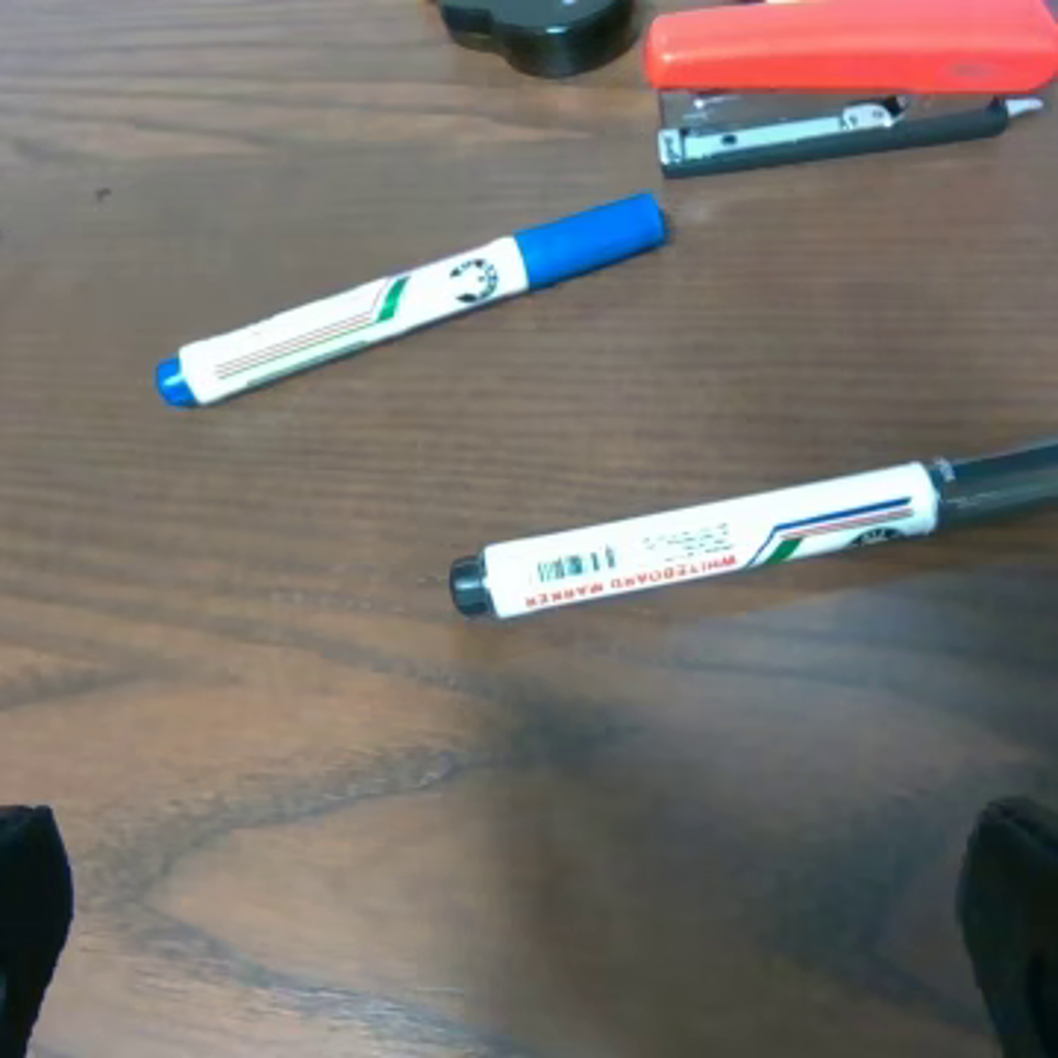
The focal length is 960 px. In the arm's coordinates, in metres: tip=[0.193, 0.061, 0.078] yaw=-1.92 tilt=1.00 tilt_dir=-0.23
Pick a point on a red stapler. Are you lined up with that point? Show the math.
Red stapler: at (815, 77)
Spot straight below the gripper: (599, 984)
Gap right in the picture ~ 0.069 m
Gap up in the picture ~ 0.204 m
Picture right, in the arm's axes = (cos(yaw), sin(yaw)) = (cos(-1.92), sin(-1.92)) = (-0.342, -0.940)
Picture up, in the arm's axes = (-sin(yaw), cos(yaw)) = (0.940, -0.342)
Move = gap right * picture right + gap up * picture up = 0.069 * (-0.342, -0.940) + 0.204 * (0.940, -0.342) = (0.168, -0.135) m
Goal = tip + move = (0.193, 0.061) + (0.168, -0.135) = (0.361, -0.074) m
Length of the move = sqrt(0.168**2 + (-0.135)**2) = 0.216 m
Lined up (within 0.02 m)? 0.216 >= 0.02, so no
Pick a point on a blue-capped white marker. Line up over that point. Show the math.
Blue-capped white marker: at (565, 248)
Spot straight below the gripper: (599, 984)
Gap right in the picture ~ 0.003 m
Gap up in the picture ~ 0.171 m
Picture right, in the arm's axes = (cos(yaw), sin(yaw)) = (cos(-1.92), sin(-1.92)) = (-0.342, -0.940)
Picture up, in the arm's axes = (-sin(yaw), cos(yaw)) = (0.940, -0.342)
Move = gap right * picture right + gap up * picture up = 0.003 * (-0.342, -0.940) + 0.171 * (0.940, -0.342) = (0.160, -0.061) m
Goal = tip + move = (0.193, 0.061) + (0.160, -0.061) = (0.353, 0.000) m
Length of the move = sqrt(0.160**2 + (-0.061)**2) = 0.171 m
Already lined up (within 0.02 m)? 0.171 >= 0.02, so no
